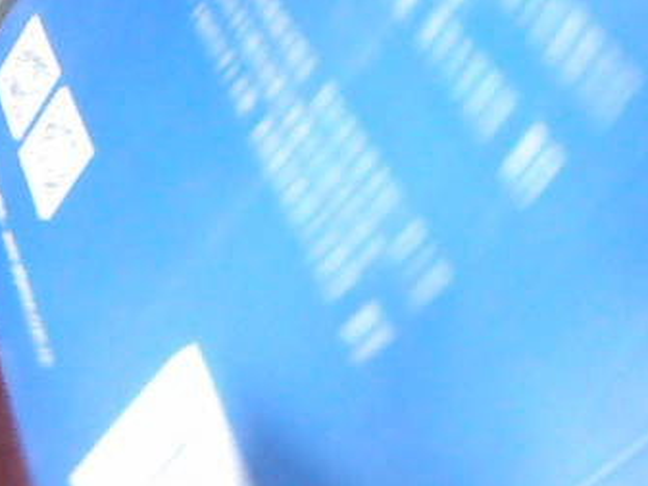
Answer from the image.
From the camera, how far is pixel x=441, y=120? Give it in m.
0.118 m.
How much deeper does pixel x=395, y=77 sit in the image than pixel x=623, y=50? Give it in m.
0.024 m.
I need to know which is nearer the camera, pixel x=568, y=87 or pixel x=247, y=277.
Pixel x=568, y=87.
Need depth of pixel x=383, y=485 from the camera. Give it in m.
0.117 m.
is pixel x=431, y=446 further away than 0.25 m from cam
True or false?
False.
